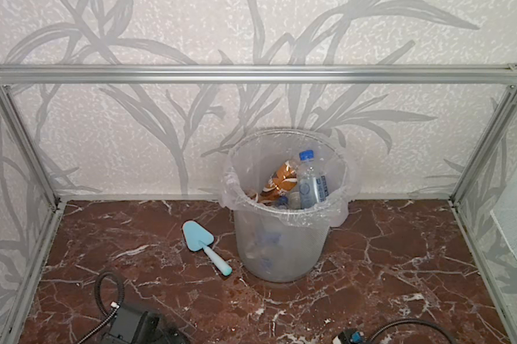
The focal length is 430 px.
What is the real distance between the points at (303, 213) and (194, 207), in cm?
47.5
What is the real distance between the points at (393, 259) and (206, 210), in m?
0.524
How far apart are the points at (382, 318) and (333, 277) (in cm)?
15.0
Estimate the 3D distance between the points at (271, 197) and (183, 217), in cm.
28.1
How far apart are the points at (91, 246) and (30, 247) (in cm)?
19.0
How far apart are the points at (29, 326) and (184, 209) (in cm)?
49.6
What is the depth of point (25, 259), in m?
1.143
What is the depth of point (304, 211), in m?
0.825
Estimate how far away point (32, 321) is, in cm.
99.2
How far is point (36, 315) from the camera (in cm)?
99.9
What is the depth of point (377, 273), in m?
1.080
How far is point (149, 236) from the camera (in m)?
1.153
